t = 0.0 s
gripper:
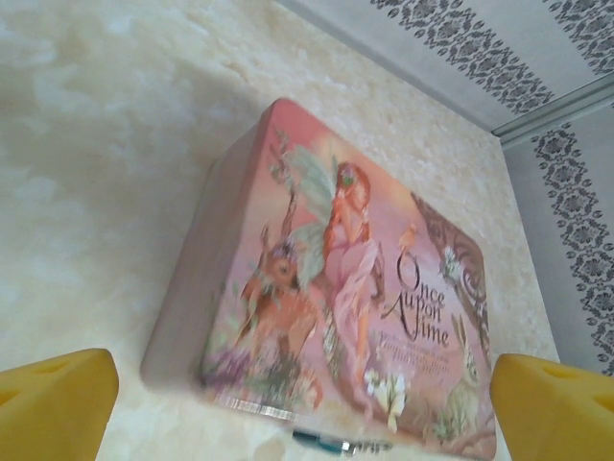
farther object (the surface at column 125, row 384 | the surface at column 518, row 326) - the surface at column 518, row 326
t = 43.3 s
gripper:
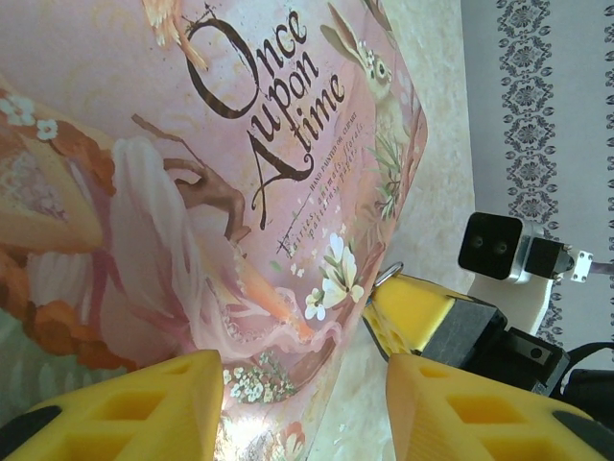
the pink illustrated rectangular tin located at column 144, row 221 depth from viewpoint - 8.6 centimeters
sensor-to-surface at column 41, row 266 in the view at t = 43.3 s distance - 6.9 centimeters
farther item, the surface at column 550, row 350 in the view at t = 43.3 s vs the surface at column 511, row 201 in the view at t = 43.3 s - the surface at column 511, row 201 in the view at t = 43.3 s
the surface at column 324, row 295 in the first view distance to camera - 20.9 centimeters
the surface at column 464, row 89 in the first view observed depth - 64.4 centimeters
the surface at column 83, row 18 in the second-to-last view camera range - 25.5 centimeters
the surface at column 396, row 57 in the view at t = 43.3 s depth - 18.8 centimeters
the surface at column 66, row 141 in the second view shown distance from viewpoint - 7.3 centimeters
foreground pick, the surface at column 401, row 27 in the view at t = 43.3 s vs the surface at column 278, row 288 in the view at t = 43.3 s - the surface at column 278, row 288 in the view at t = 43.3 s
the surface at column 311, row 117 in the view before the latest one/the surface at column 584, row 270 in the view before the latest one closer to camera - the surface at column 311, row 117 in the view before the latest one
